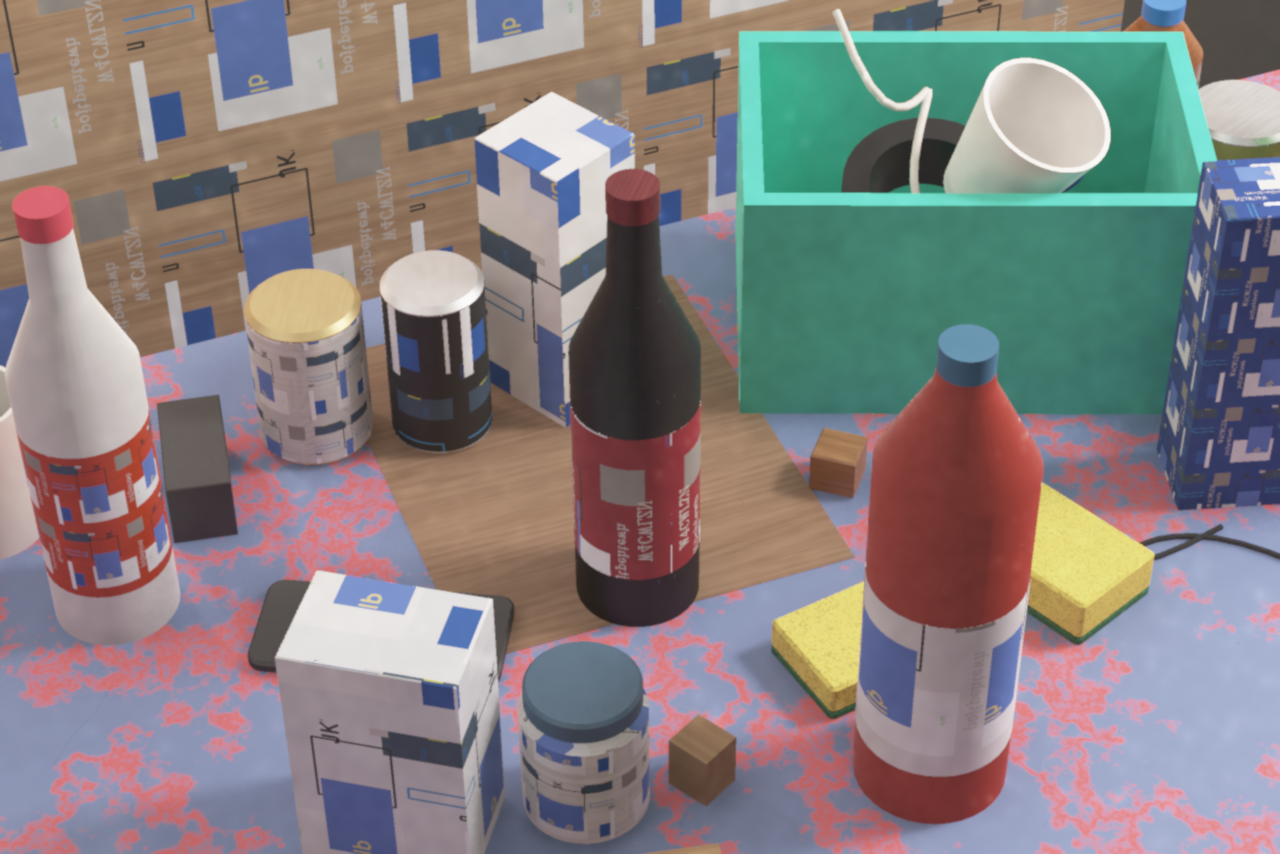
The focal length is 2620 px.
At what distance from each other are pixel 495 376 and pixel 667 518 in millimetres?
262

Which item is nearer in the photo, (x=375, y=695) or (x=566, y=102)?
(x=375, y=695)

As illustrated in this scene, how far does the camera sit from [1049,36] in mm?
1772

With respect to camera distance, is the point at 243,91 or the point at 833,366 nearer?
the point at 833,366

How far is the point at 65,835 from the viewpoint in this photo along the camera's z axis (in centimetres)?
147.0

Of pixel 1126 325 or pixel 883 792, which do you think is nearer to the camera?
pixel 883 792

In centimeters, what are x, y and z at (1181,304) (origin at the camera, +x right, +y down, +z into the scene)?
(33.6, -7.6, 162.6)

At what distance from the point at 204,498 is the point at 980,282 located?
507mm

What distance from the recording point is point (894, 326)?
66.53 inches

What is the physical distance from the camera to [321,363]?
164.6cm

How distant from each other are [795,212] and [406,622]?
0.414 meters

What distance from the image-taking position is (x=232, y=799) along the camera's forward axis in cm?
148.9

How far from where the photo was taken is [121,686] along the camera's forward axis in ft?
5.106

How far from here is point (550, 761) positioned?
55.76 inches

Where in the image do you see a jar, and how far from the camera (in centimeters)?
(584,742), 140.4 centimeters

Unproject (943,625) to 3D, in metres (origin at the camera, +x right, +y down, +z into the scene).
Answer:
(0.158, 0.104, 1.368)

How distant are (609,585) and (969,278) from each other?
31.0 centimetres

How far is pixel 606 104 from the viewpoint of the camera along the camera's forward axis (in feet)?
7.398
